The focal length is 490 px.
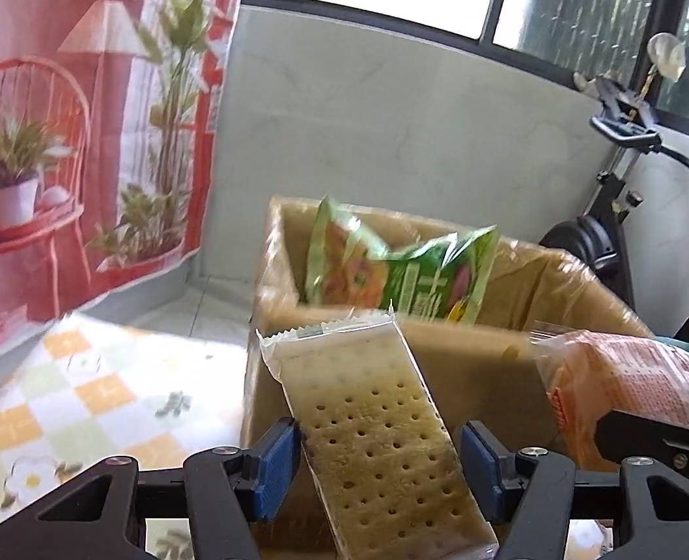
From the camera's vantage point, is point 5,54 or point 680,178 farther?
point 680,178

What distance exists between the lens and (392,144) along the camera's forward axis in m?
1.590

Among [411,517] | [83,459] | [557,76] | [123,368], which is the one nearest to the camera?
[411,517]

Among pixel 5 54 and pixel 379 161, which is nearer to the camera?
pixel 5 54

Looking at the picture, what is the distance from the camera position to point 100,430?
39.6 centimetres

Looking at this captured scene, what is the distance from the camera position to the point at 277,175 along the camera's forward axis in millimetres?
1597

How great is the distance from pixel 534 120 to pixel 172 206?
1.228 m

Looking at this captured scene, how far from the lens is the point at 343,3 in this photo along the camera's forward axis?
5.124 ft

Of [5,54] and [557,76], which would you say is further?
[557,76]

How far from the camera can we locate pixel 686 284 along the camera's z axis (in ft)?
4.031

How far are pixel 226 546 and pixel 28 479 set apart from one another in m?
0.377

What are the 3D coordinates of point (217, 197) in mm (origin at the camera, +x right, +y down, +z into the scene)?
(-430, -279, 1599)

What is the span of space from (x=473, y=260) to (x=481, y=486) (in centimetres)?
31.2

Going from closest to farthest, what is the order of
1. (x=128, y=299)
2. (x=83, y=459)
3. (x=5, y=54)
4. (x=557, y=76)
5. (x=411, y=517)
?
(x=411, y=517), (x=83, y=459), (x=5, y=54), (x=128, y=299), (x=557, y=76)

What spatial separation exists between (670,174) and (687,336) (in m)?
0.682

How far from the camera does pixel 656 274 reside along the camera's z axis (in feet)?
4.510

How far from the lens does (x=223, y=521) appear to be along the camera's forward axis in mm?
72

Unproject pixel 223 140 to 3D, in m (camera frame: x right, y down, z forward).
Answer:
(-0.400, -0.459, 1.531)

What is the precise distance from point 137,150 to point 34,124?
1.084 ft

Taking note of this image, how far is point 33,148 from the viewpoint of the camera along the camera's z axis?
0.792m

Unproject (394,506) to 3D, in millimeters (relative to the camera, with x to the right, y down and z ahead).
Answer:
(13, 61, 122)

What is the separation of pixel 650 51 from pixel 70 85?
1.876 m

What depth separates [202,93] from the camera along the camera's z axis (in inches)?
48.80
